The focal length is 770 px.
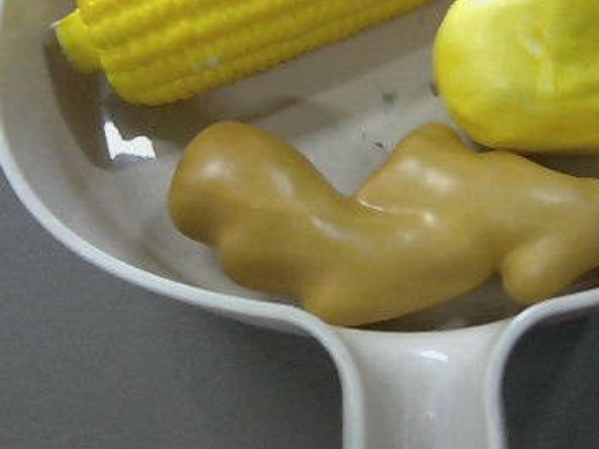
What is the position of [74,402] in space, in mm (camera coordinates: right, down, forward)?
(-66, 52, 237)

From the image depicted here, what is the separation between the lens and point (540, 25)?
178 mm

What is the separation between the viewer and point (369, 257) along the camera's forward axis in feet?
0.602

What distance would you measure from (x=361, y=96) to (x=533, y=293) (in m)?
0.085

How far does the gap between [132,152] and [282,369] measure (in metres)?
0.080

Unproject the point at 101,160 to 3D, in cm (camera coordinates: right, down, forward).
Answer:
(-5.6, -1.8, 22.2)

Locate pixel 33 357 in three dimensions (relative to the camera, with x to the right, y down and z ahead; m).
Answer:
(-0.079, 0.039, 0.241)

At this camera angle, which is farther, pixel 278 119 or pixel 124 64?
pixel 278 119

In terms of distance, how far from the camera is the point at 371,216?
187 millimetres

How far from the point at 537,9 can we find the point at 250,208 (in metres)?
0.085

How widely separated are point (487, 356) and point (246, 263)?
6.6cm

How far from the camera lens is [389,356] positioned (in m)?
0.151

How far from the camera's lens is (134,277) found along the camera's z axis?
16.4 centimetres

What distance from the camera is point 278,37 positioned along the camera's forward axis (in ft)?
0.690

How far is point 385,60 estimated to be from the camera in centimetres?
23.4

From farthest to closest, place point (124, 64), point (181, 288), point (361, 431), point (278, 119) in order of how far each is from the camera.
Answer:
1. point (278, 119)
2. point (124, 64)
3. point (181, 288)
4. point (361, 431)

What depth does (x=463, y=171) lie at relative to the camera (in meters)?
0.186

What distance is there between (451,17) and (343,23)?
0.132 feet

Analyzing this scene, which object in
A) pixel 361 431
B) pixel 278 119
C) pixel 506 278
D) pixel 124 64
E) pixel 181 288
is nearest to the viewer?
pixel 361 431

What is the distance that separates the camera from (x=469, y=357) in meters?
0.149

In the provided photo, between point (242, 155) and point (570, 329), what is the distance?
13.2cm

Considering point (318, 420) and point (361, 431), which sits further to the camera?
point (318, 420)

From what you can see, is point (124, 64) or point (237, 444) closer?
point (124, 64)
